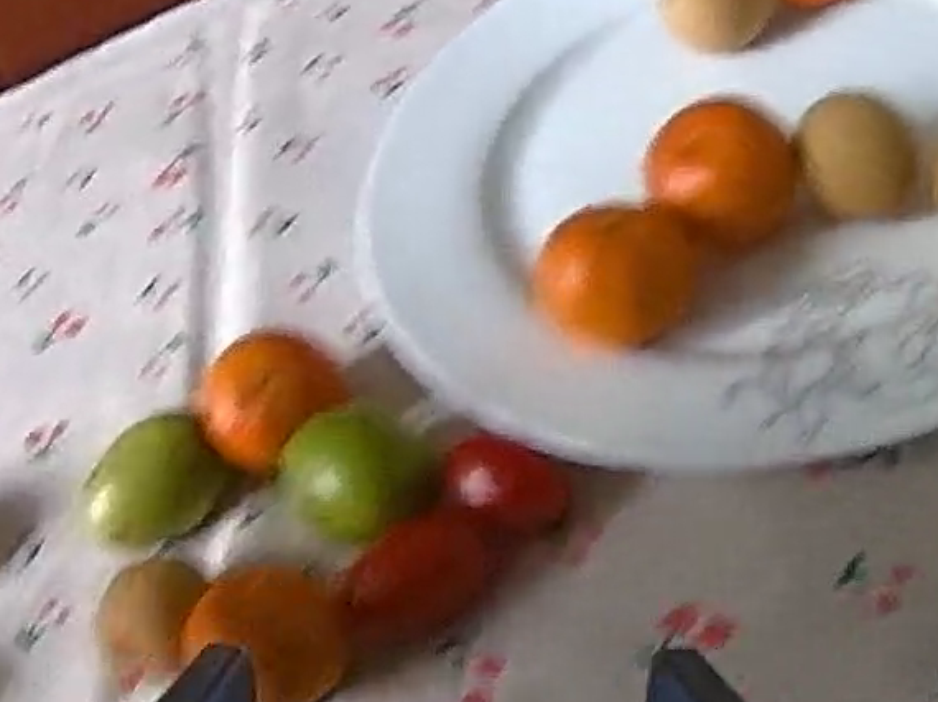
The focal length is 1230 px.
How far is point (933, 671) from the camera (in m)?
0.188
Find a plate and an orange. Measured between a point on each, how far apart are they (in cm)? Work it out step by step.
Plate: at (849, 339), depth ≈ 23.3 cm
Orange: at (721, 168), depth ≈ 24.8 cm
Difference across the image ≈ 4.2 cm
Depth difference = 24.8 − 23.3 = 1.5 cm
Straight-line distance = √(difference across the image² + depth difference²) = √(4.2² + 1.5²) = 4.5 cm
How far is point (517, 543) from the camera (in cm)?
24.1
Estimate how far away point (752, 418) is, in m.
0.224
